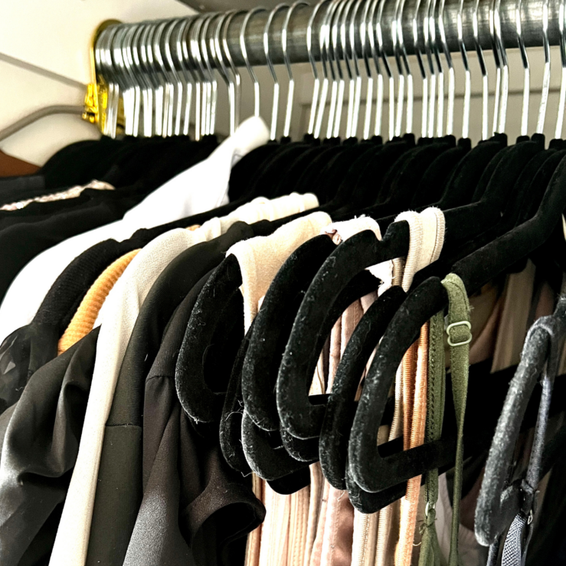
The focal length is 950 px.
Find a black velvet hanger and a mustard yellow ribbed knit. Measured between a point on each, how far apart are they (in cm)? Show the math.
Black velvet hanger: pixel (277, 335), depth ≈ 57.7 cm
Mustard yellow ribbed knit: pixel (93, 302), depth ≈ 71.2 cm
Offset in the image plane ≈ 13.4 cm
Depth offset = 71.2 - 57.7 = 13.5 cm
Straight-line distance = √(offset in the image plane² + depth offset²) = √(13.4² + 13.5²) = 19.0 cm
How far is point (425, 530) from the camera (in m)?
0.636
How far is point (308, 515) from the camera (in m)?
0.685
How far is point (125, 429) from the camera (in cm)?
65.3
